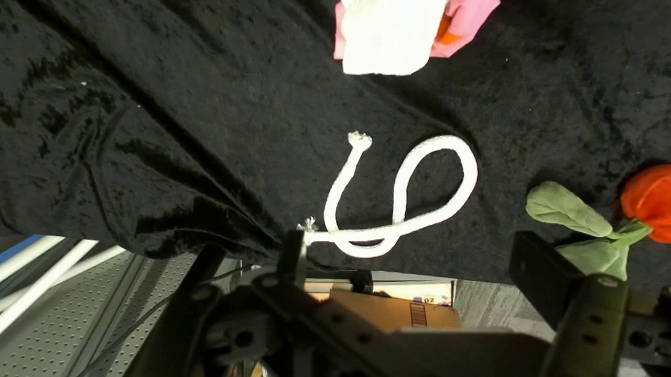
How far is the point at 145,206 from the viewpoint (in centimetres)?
49.5

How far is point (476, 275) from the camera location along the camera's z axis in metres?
0.50

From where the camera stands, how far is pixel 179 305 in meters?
0.10

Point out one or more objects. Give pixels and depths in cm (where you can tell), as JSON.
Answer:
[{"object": "white cloth", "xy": [393, 36], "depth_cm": 26.5}, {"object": "pink cloth", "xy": [468, 23], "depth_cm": 27.2}, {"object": "white rope", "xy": [400, 210]}, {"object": "black tabletop", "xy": [251, 104], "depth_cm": 41.2}]

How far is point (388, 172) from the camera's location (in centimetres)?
43.8

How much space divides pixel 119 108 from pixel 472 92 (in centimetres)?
37.8

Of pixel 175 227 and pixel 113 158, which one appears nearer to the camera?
pixel 113 158

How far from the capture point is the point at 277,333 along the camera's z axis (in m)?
0.11

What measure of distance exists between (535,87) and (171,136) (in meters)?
0.39

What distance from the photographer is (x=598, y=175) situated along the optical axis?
1.349 ft

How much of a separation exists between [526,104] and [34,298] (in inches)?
46.78

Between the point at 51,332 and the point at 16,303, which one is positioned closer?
the point at 16,303

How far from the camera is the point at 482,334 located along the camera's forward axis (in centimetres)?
9.5

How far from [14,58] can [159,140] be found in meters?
0.17

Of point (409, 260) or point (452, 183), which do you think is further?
point (409, 260)

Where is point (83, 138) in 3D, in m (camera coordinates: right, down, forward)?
(-0.299, -0.062, 0.452)

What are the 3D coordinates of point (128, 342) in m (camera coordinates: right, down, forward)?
(-0.584, 0.425, 1.074)

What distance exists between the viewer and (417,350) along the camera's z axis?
0.08 m
